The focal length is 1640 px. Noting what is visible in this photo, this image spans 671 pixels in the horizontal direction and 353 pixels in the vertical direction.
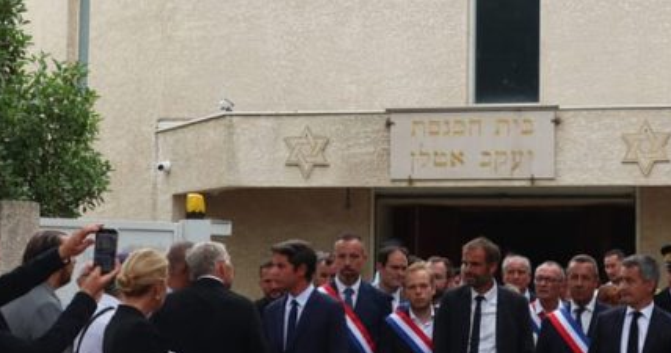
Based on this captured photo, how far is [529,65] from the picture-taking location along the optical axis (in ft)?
63.1

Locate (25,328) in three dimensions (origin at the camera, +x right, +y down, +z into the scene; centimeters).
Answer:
(-167, 82, 904)

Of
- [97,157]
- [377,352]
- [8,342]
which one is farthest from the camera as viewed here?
[97,157]

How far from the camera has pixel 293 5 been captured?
19750 mm

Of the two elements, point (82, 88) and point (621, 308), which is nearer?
point (621, 308)

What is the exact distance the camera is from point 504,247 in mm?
20617

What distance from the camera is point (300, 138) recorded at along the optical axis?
1874cm

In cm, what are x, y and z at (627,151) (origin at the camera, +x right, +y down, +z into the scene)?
(317, -27, 1761)

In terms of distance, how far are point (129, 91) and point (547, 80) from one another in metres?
5.66

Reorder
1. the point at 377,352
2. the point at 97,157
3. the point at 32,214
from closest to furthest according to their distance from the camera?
the point at 377,352, the point at 32,214, the point at 97,157

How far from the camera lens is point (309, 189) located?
1965cm

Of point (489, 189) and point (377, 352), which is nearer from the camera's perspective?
point (377, 352)

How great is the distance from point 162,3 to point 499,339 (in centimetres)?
1105

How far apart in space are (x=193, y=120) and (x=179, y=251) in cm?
998

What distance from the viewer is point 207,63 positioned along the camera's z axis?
2010 cm

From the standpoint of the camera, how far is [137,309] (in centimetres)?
827

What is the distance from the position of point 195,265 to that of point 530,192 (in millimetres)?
10407

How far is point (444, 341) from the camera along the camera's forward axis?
1037cm

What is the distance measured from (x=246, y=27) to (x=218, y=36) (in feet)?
1.24

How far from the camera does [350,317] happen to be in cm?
1096

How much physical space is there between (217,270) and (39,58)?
9373mm

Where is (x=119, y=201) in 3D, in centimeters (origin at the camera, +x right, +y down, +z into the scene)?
(-280, 32, 2165)

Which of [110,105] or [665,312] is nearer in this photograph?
[665,312]
